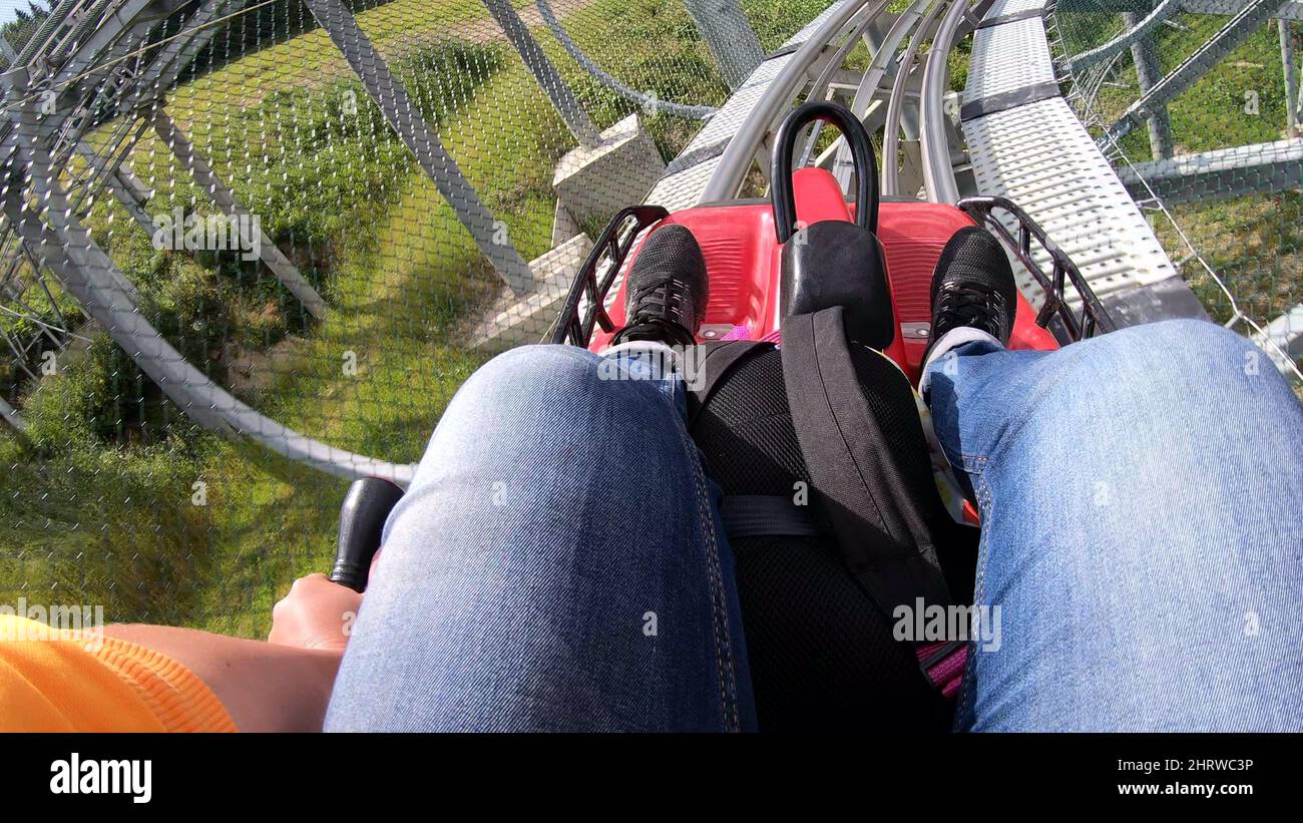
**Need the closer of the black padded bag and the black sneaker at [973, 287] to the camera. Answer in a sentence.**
Between the black padded bag and the black sneaker at [973, 287], the one more in the foreground is the black padded bag.

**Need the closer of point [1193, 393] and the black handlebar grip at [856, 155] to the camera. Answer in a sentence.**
Between point [1193, 393] and the black handlebar grip at [856, 155], the one more in the foreground is point [1193, 393].

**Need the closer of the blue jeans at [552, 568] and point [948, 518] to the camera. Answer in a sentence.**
Between the blue jeans at [552, 568] and point [948, 518], the one more in the foreground is the blue jeans at [552, 568].

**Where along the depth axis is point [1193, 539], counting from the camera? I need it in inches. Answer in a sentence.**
From the viewpoint of this photo, point [1193, 539] is 26.6 in away.

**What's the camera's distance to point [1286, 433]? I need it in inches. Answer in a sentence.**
Point [1286, 433] lies at roughly 27.6 in from the camera.

